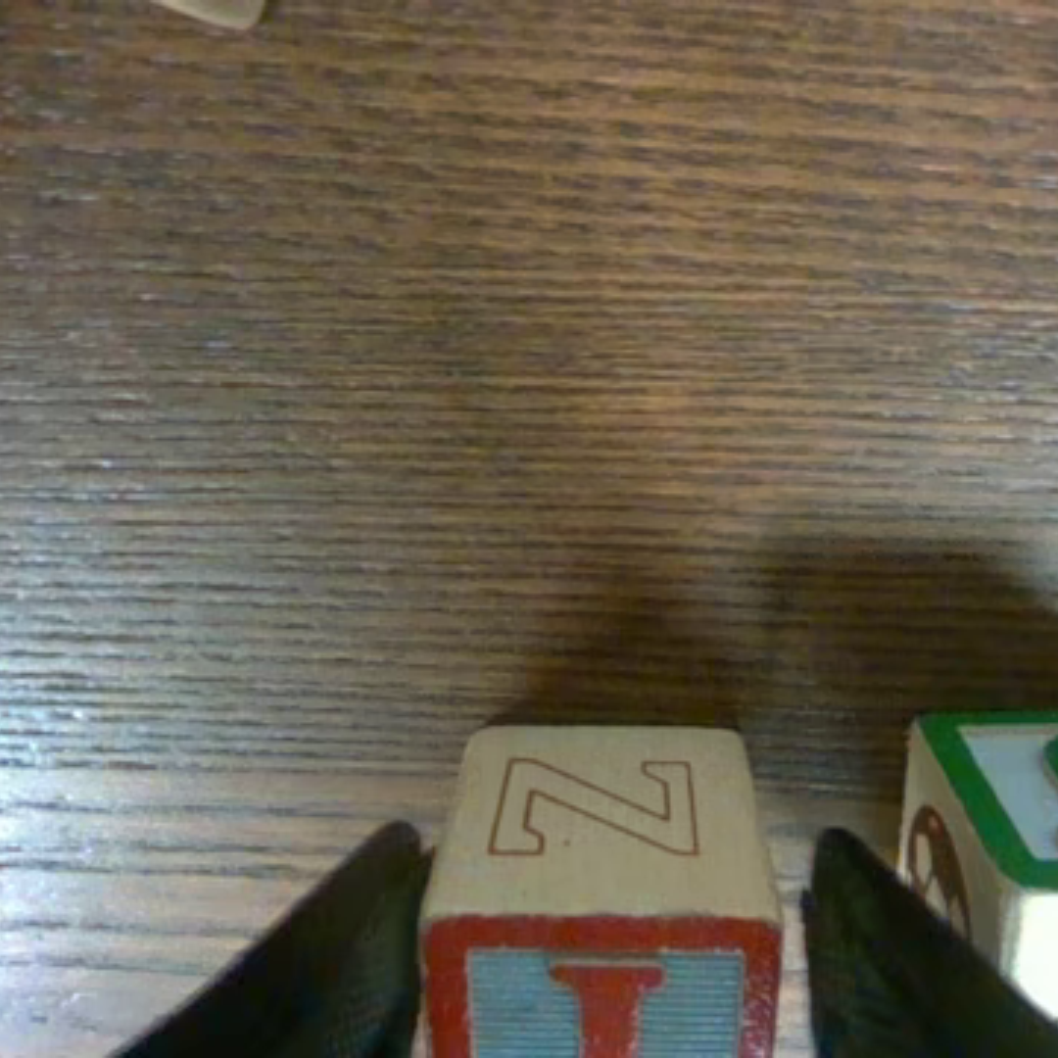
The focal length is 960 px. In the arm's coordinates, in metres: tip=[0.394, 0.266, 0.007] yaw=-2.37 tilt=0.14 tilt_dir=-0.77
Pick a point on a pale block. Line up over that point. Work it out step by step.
Pale block: at (603, 915)
Spot straight below the gripper: (609, 875)
Error right in the picture ~ -0.001 m
Error up in the picture ~ 0.009 m (measured parallel to the ground, though from here the point appears below the landing spot)
Picture right, in the arm's axes = (cos(yaw), sin(yaw)) = (cos(-2.37), sin(-2.37)) = (-0.717, -0.697)
Picture up, in the arm's axes = (-sin(yaw), cos(yaw)) = (0.697, -0.717)
Move = error right * picture right + error up * picture up = -0.001 * (-0.717, -0.697) + 0.009 * (0.697, -0.717) = (0.007, -0.006) m
Target = tip + move = (0.394, 0.266) + (0.007, -0.006) = (0.401, 0.260) m
Distance to move = sqrt(0.007**2 + (-0.006)**2) = 0.009 m
Lined up already (within 0.02 m)? 0.009 < 0.02, so yes
